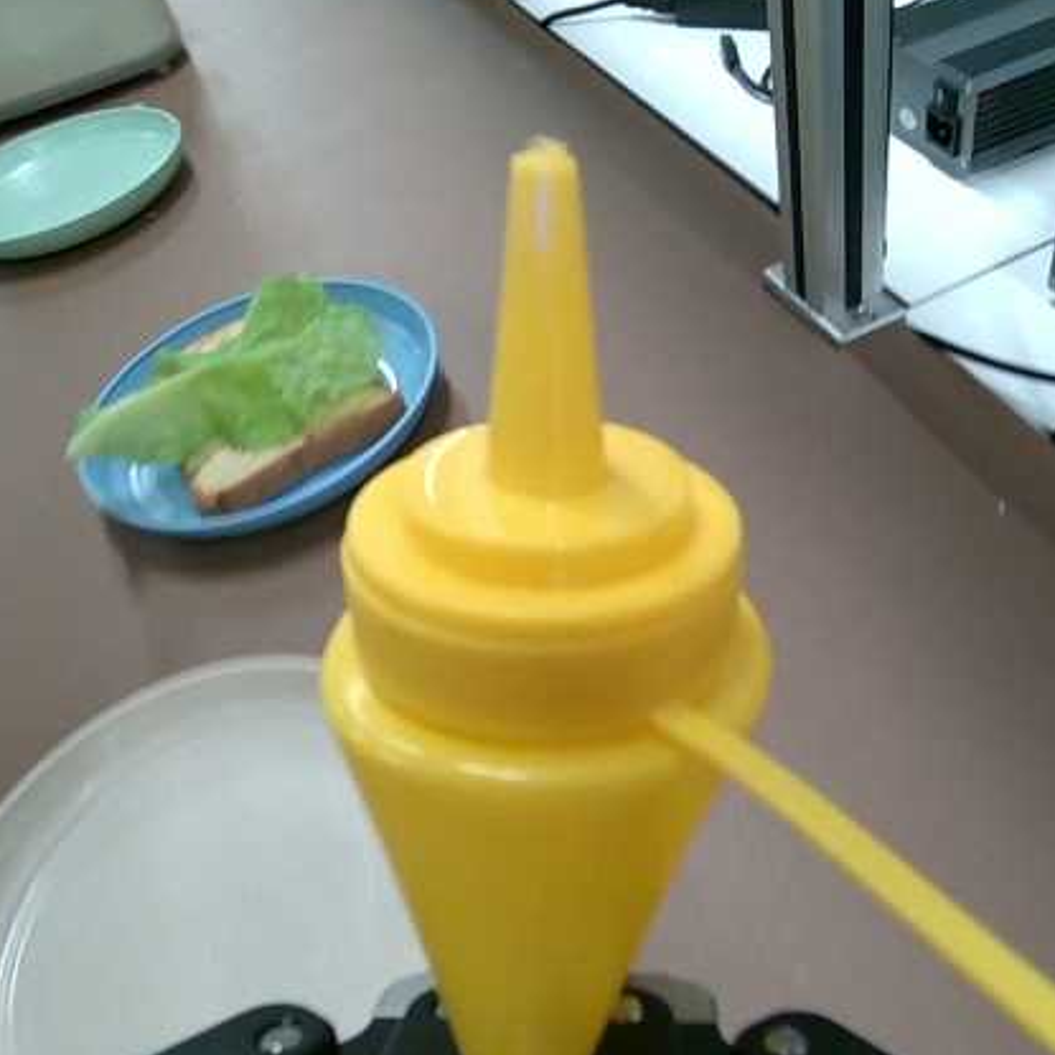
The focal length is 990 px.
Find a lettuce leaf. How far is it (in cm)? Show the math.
Position in the image: (308, 349)
Endpoints: (132, 459), (357, 307)
Size in pixels = √((357 − 132)² + (459 − 307)²) = 272 px
Actual size ≈ 14.3 cm
Depth = focal length × actual size ÷ size in pixels = 990 × 14.3 ÷ 272 = 52.0 cm
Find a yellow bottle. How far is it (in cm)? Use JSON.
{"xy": [540, 565], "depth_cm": 8.7}
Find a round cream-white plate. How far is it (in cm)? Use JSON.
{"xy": [184, 870], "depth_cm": 37.2}
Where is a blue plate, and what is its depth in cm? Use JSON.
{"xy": [138, 494], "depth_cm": 49.2}
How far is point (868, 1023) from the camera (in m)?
0.303
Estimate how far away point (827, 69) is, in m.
0.417
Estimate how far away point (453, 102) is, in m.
0.771
